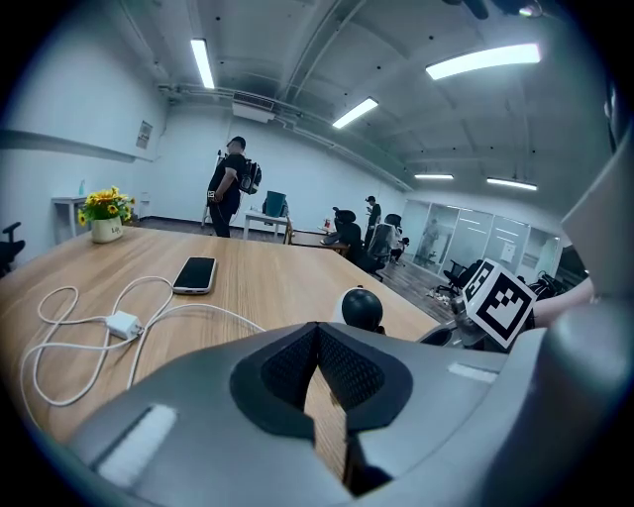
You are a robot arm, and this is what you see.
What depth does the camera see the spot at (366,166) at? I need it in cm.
436.7
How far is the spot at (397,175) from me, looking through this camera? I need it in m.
4.437
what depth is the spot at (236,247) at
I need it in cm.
53.4
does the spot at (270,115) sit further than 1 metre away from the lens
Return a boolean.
true
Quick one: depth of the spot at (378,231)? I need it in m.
2.217
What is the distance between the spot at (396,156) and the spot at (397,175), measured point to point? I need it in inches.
27.6
